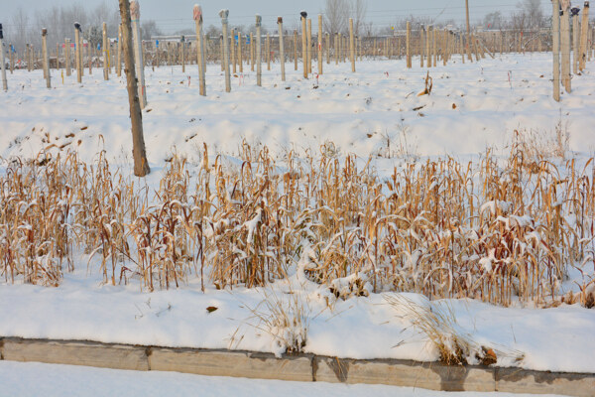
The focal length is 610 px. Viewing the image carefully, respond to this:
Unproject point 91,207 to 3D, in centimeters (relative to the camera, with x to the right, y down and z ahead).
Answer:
(-178, 8, 529)

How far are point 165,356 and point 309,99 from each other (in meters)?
11.0

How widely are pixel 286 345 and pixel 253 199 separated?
4.32 feet

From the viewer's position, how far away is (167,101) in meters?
13.7

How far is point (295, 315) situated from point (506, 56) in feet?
99.8

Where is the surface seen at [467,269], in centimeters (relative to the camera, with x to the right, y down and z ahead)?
(105, 44, 378)

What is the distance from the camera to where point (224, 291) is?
12.3 ft

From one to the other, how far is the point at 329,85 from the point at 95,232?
11227 mm

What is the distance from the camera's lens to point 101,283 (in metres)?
3.98

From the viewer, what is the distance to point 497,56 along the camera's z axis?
105 ft

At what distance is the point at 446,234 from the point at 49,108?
13.0m

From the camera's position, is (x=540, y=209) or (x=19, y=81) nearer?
(x=540, y=209)

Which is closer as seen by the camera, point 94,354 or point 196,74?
point 94,354

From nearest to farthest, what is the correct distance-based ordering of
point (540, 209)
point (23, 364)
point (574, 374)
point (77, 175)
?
point (574, 374)
point (23, 364)
point (540, 209)
point (77, 175)

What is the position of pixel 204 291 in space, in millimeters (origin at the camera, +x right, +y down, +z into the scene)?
(-576, 576, 3791)

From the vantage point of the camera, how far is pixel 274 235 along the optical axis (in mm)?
4020

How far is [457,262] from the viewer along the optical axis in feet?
12.2

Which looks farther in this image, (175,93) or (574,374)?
(175,93)

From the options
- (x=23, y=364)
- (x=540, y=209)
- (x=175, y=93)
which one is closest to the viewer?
(x=23, y=364)

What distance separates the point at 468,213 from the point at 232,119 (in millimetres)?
7030

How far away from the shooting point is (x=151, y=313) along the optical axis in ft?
10.9

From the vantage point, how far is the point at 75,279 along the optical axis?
13.7ft

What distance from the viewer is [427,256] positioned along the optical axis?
3537 millimetres
